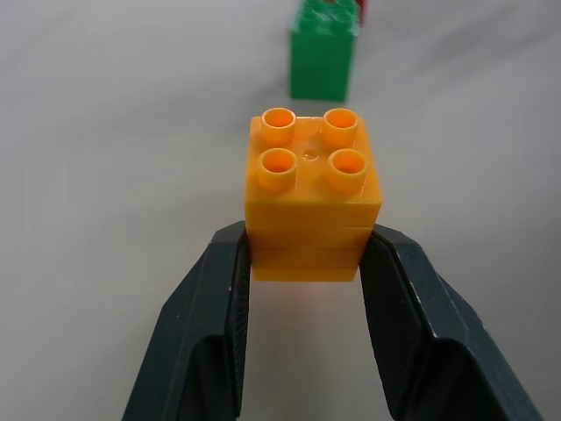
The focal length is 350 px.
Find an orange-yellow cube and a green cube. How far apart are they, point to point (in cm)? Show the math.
Orange-yellow cube: at (314, 195), depth ≈ 8.2 cm
Green cube: at (324, 31), depth ≈ 16.9 cm
Gap across the image ≈ 8.6 cm
Depth gap = 16.9 - 8.2 = 8.7 cm
Distance = sqrt(gap across the image^2 + depth gap^2) = sqrt(8.6^2 + 8.7^2) = 12.2 cm
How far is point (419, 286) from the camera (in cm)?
6.6
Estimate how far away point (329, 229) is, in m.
0.087
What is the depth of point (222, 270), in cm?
7.3
